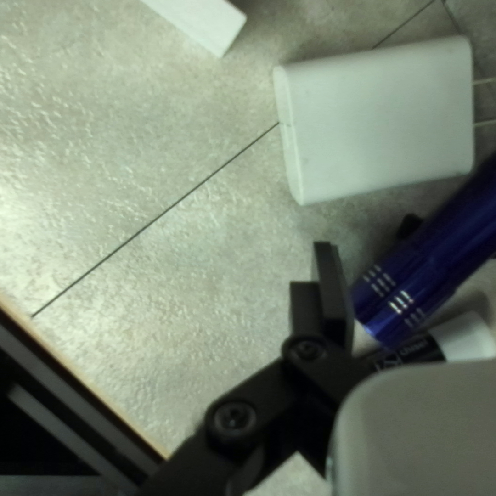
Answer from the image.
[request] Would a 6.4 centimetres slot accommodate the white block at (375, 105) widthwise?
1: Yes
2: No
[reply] 1
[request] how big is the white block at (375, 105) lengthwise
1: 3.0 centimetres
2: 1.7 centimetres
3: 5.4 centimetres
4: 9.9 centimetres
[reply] 3
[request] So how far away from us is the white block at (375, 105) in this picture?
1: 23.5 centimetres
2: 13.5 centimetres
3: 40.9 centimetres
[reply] 2
